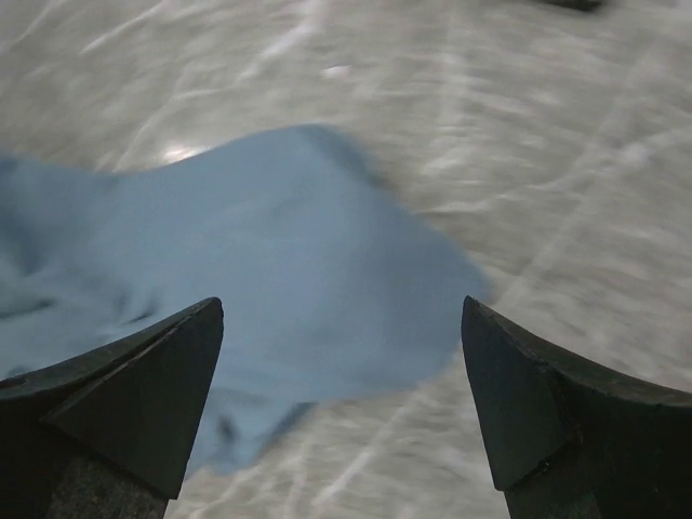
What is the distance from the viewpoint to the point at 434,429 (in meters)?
0.312

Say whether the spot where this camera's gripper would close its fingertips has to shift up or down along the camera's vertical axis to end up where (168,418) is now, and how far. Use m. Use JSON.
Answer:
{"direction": "down", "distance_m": 0.023}

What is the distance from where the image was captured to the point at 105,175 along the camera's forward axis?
32.7 cm

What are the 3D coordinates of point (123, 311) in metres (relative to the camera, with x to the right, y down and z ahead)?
(-0.175, 0.041, 0.320)

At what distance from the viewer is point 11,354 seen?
32.4 centimetres

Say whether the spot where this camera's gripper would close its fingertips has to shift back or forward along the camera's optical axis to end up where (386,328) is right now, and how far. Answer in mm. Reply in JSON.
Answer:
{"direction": "forward", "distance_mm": 151}

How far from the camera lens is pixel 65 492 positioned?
72 mm

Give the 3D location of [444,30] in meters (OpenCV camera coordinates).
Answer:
(0.068, -0.171, 0.319)

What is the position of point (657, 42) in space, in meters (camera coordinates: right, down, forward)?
(0.226, -0.160, 0.313)

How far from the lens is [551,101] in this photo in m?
0.315

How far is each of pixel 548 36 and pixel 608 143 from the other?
0.092 meters

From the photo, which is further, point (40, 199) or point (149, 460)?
point (40, 199)

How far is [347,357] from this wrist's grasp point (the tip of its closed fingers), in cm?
15.9

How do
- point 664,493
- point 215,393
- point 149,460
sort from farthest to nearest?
point 215,393 → point 149,460 → point 664,493

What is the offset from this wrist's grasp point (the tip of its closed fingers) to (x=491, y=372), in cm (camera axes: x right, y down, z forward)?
(4.3, 1.3, -3.4)

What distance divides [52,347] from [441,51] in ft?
1.221

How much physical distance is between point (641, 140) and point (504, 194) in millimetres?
109

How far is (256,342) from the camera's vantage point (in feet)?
0.986

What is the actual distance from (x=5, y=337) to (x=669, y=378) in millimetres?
500

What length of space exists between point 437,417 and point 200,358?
23.0 centimetres

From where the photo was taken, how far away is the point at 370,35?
322mm

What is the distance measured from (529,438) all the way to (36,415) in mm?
91

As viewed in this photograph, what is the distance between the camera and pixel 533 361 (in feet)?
0.294

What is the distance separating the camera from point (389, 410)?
31.4 centimetres

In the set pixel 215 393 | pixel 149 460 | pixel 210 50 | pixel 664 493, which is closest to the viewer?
pixel 664 493

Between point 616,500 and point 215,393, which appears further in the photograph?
point 215,393

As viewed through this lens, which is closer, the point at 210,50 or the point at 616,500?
the point at 616,500
